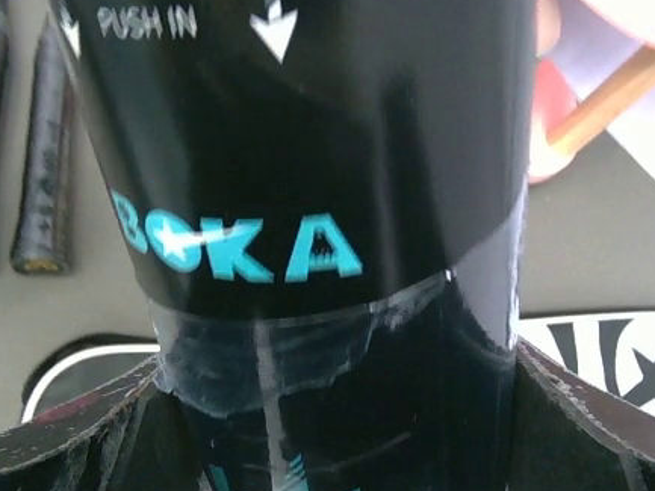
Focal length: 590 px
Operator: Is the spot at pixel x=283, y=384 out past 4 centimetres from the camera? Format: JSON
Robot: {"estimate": true}
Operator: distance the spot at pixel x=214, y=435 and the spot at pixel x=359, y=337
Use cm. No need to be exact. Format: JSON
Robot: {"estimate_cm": 4}
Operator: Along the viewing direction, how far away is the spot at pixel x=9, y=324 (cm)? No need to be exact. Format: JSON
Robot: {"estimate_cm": 33}
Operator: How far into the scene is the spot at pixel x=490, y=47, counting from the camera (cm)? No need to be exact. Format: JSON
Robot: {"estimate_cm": 7}
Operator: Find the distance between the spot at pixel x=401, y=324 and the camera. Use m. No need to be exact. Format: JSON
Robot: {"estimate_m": 0.08}
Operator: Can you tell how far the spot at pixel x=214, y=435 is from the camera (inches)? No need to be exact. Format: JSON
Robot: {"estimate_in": 4}
